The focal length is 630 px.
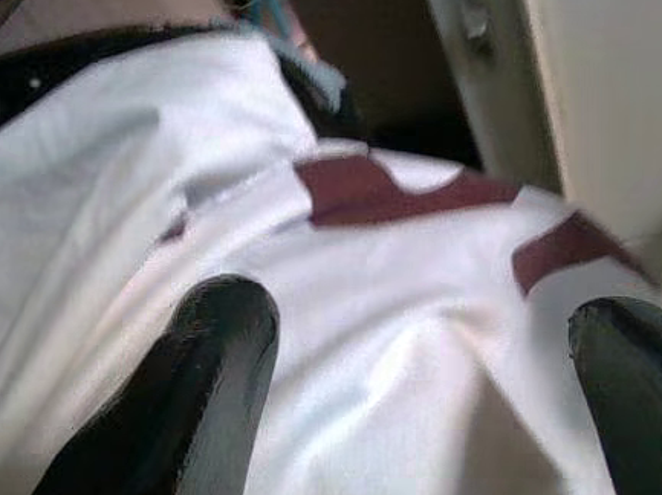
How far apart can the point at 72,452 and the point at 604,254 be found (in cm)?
18.4

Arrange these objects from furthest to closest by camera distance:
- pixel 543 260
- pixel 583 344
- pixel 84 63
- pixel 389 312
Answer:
pixel 84 63
pixel 543 260
pixel 389 312
pixel 583 344

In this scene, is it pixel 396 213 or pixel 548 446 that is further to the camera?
pixel 396 213

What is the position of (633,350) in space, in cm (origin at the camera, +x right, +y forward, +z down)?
(4.1, 8.1, 1.4)

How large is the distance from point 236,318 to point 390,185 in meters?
0.096

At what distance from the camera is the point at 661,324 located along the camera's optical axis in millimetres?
81

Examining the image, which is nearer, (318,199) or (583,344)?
(583,344)

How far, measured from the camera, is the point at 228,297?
9.7 cm

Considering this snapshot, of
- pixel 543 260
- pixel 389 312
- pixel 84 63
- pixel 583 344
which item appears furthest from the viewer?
pixel 84 63

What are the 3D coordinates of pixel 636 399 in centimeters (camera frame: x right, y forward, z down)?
(4.1, 7.9, 2.0)

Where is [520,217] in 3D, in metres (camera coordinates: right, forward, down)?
(0.058, 0.188, -0.009)

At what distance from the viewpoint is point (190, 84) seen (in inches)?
6.74

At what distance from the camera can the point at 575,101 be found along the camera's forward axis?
34.4 cm

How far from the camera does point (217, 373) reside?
2.98 inches

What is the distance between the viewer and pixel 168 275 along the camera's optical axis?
150 millimetres

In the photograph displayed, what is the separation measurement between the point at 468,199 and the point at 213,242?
7.7 cm

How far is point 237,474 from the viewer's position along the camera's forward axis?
0.278ft

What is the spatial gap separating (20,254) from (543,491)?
0.525 ft

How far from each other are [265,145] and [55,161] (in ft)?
0.202

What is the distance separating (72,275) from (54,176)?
35 mm

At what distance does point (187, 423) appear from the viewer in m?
0.068

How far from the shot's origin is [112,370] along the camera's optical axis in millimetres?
139

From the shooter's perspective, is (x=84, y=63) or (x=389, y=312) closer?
(x=389, y=312)
